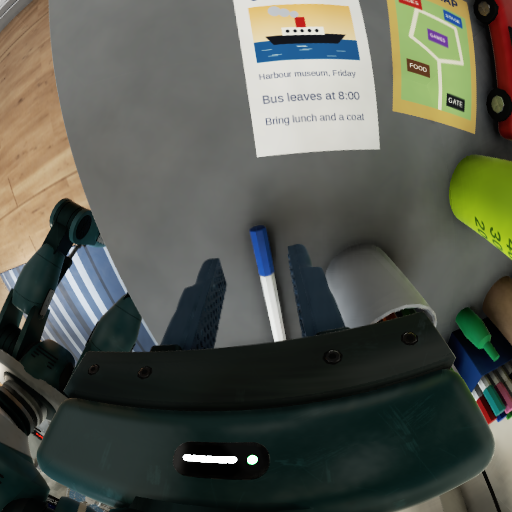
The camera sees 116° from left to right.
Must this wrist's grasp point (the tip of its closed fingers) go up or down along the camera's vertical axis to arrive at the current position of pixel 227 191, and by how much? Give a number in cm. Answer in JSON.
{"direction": "up", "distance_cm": 5.7}

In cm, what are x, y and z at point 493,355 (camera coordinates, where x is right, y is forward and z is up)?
(27.5, 18.4, -11.5)

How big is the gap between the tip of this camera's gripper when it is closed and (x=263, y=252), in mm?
53

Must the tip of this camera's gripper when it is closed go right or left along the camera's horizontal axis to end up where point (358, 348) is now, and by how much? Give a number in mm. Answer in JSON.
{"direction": "right", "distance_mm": 25}

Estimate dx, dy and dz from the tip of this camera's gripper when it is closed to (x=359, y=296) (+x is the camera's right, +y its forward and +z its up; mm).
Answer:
(72, 11, -22)

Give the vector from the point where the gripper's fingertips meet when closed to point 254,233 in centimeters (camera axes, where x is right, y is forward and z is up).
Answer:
(-0.1, 4.5, 2.4)

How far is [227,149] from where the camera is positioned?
0.592 ft

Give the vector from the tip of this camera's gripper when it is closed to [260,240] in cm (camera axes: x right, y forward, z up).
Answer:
(0.4, 4.8, 1.8)

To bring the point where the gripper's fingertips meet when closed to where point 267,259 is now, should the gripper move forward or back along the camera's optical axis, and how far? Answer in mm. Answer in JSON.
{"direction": "forward", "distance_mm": 55}

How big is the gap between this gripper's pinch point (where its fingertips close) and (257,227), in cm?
5.8

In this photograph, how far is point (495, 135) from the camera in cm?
15.3

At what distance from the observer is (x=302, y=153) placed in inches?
7.11

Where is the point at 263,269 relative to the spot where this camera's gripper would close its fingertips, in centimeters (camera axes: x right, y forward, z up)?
(0.6, 5.8, -0.5)

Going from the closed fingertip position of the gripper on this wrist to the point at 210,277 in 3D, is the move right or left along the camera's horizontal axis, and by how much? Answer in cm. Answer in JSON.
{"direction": "left", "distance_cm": 2.4}

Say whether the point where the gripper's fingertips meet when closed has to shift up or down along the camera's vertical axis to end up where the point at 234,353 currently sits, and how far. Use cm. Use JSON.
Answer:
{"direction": "down", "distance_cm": 2.0}

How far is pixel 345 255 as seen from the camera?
0.209 m

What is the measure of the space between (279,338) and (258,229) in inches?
4.63

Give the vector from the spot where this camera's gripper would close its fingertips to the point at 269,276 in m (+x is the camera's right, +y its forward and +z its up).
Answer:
(0.012, 0.063, -0.011)
